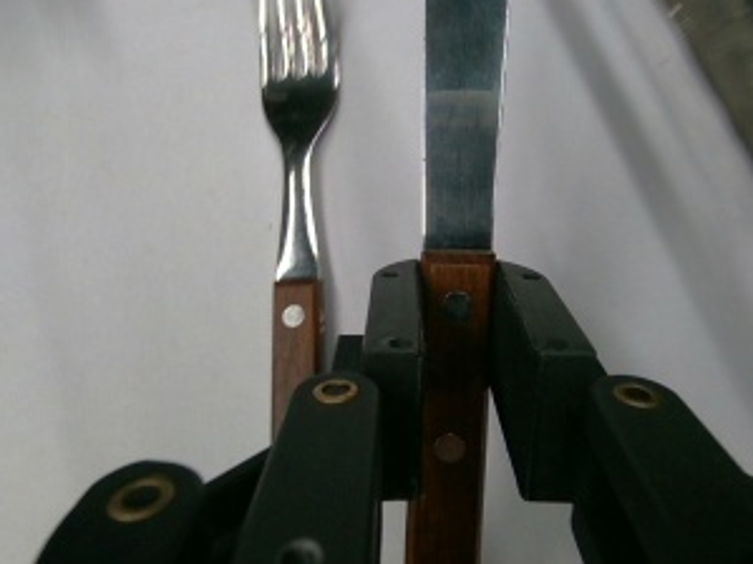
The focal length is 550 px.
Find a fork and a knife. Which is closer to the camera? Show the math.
Fork: pixel (298, 46), depth ≈ 17.2 cm
Knife: pixel (457, 378), depth ≈ 8.9 cm
Compare the depths: 8.9 < 17.2
Closer: knife
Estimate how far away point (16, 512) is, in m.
0.15
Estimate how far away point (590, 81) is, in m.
0.16
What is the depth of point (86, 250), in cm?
16.5
